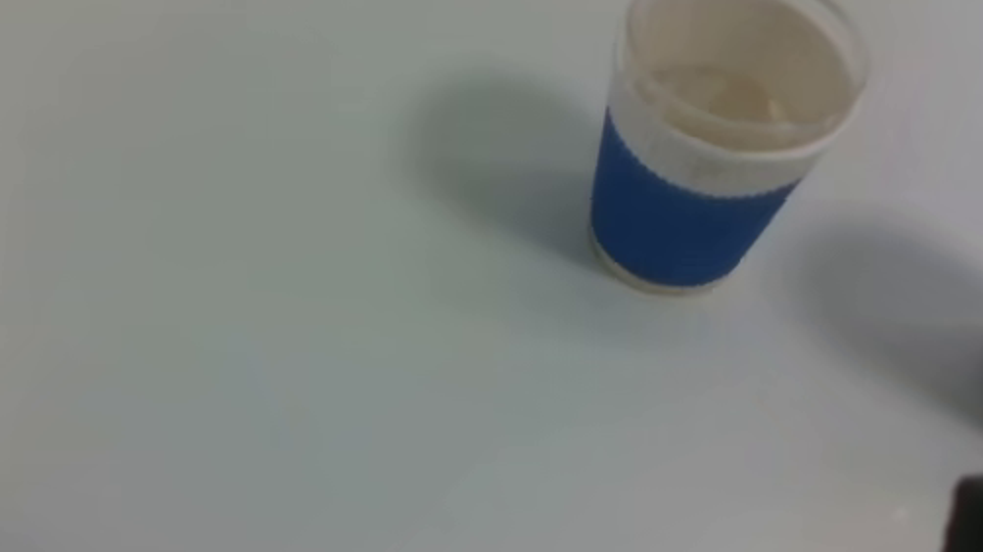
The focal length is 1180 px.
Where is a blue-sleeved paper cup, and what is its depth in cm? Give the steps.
Location: (741, 73)
Edge pixels: (608, 111), (824, 148)
Size in pixels = √((824 − 608)² + (148 − 111)²) = 219 px
Real size ≈ 6.1 cm
Depth = focal length × real size / size in pixels = 1180 × 6.1 / 219 = 32.9 cm
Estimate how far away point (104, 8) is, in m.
0.463
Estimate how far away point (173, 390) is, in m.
0.363
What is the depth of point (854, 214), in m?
0.426
